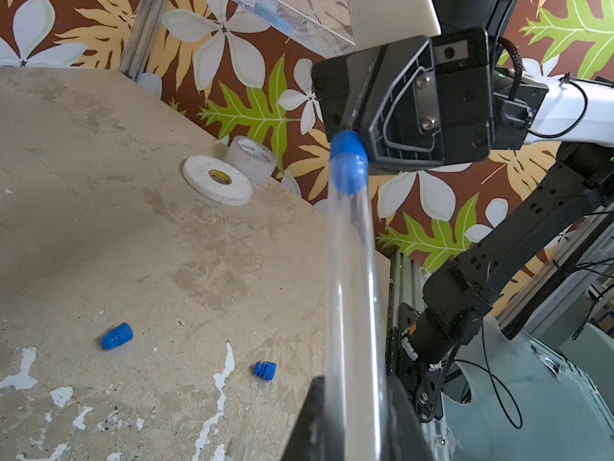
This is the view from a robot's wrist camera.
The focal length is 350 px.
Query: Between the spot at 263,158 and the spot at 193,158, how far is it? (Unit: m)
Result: Somewhere around 0.152 metres.
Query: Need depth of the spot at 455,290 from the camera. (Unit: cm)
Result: Roughly 47.8 centimetres from the viewpoint.
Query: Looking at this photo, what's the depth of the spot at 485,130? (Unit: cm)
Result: The depth is 17.9 centimetres.
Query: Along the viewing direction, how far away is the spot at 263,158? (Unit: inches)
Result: Maybe 29.4 inches.
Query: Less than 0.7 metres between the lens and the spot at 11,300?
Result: Yes.
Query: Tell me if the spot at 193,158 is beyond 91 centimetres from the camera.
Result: No.
